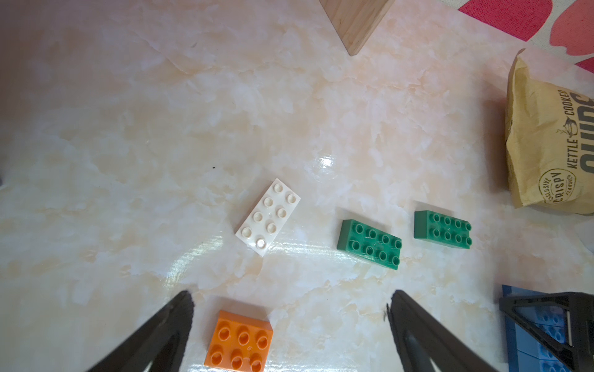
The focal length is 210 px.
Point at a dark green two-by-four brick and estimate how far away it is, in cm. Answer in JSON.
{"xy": [363, 241], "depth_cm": 21.7}
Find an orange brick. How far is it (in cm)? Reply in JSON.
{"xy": [242, 337], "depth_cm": 17.2}
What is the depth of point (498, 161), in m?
0.324
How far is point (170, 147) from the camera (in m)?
0.203
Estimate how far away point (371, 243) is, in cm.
21.9
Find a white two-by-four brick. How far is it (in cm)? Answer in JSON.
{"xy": [260, 228], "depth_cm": 19.2}
